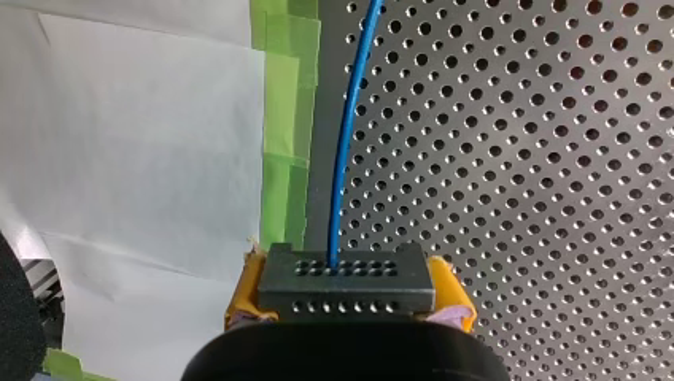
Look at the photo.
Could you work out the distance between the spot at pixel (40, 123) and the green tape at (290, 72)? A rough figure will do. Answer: 262 mm.
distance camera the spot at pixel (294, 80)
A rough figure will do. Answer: 359 mm.
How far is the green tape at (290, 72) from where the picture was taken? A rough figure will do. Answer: 357 mm.
